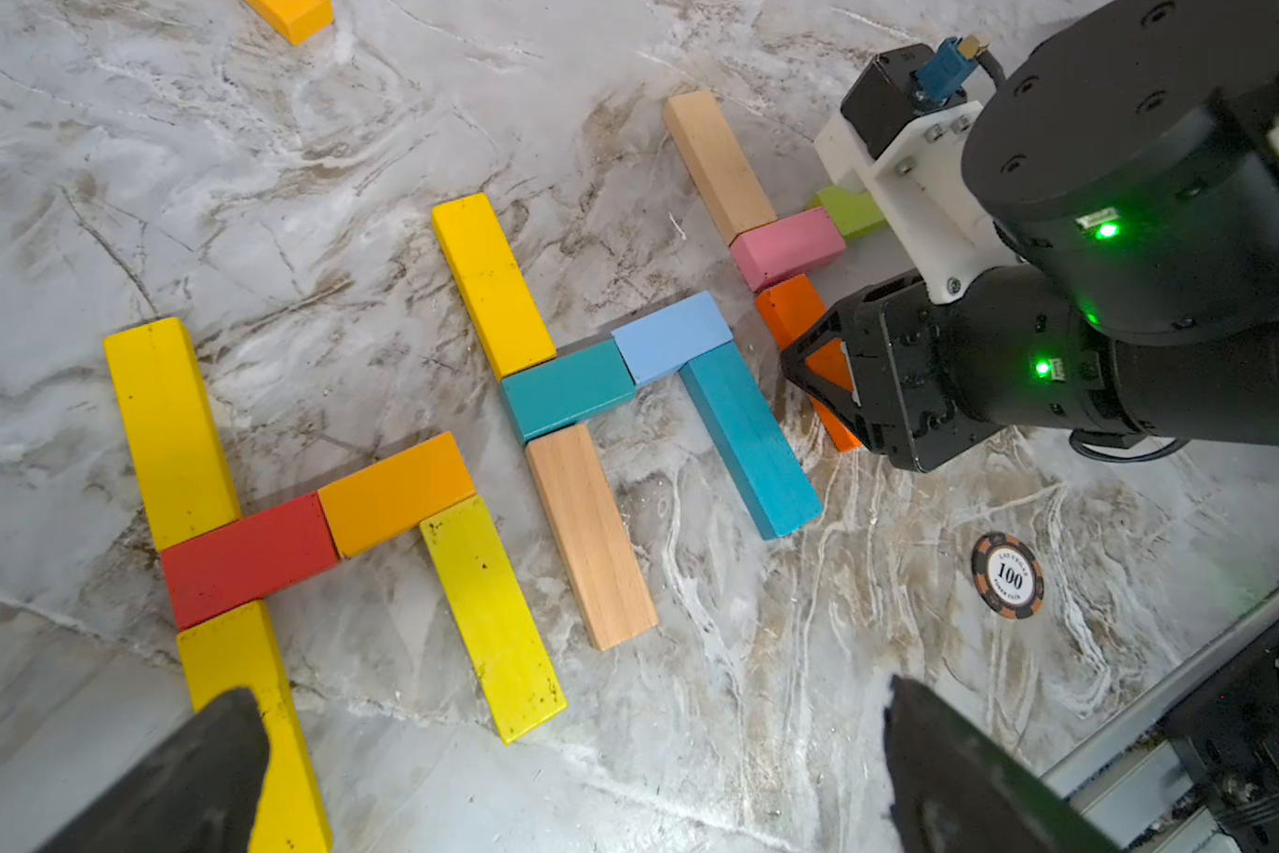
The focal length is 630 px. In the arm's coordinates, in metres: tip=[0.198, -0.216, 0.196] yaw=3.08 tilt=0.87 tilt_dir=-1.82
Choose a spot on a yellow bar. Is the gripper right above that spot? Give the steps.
Yellow bar: pixel (499, 631)
Going straight down, the gripper lands at: (477, 665)
Error right in the picture ≈ 0.008 m
Error up in the picture ≈ 0.012 m
Picture right, in the arm's axes = (cos(yaw), sin(yaw)) = (cos(3.08), sin(3.08)) = (-0.998, 0.062)
Picture up, in the arm's axes = (-sin(yaw), cos(yaw)) = (-0.062, -0.998)
Move = error right · picture right + error up · picture up = 0.008 · (-0.998, 0.062) + 0.012 · (-0.062, -0.998) = (-0.009, -0.011) m
Target = tip + move = (0.198, -0.216) + (-0.009, -0.011) = (0.189, -0.227) m
Length of the move = √((-0.009)² + (-0.011)²) = 0.014 m
Lined up (within 0.02 m)? 0.014 < 0.02, so yes
